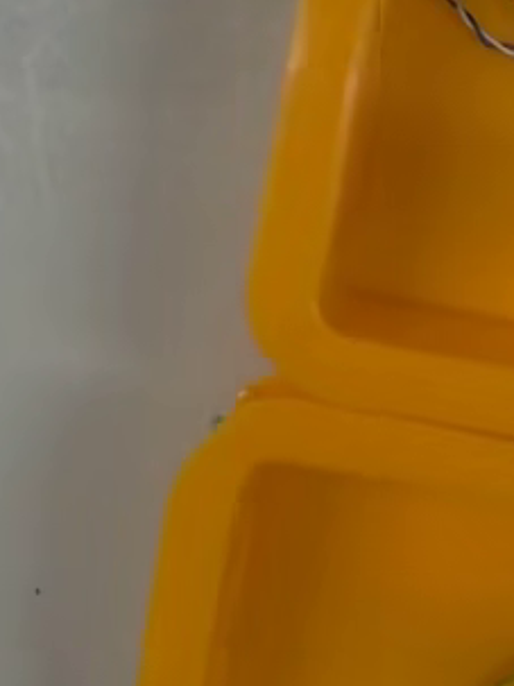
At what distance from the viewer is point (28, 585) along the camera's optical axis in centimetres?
27.6

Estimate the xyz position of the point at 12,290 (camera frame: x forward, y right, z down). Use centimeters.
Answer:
(26.2, -7.3, -1.6)

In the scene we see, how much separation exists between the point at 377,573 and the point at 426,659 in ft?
0.101

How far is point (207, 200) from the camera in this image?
0.257 m

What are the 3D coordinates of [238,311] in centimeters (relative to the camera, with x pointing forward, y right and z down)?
(26.1, -0.6, -0.9)

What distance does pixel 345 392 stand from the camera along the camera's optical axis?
7.77 inches

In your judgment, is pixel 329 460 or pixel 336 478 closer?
pixel 329 460

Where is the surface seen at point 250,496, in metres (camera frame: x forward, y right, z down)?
(0.209, -0.002, 0.036)

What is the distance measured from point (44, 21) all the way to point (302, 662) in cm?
20.6

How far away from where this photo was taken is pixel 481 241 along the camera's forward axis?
0.254 metres

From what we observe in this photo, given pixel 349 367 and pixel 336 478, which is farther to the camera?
pixel 336 478

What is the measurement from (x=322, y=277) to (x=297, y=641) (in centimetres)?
13.3

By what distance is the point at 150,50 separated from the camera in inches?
9.95

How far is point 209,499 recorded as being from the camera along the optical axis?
20.3 cm

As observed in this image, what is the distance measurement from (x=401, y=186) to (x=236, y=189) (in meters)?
0.046

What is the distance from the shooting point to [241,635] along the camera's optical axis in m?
0.277

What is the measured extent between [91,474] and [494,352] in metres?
0.125

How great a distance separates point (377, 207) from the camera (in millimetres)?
254

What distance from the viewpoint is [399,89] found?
24.9 centimetres

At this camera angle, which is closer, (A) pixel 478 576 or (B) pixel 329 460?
(B) pixel 329 460

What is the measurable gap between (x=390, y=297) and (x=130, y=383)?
0.080m
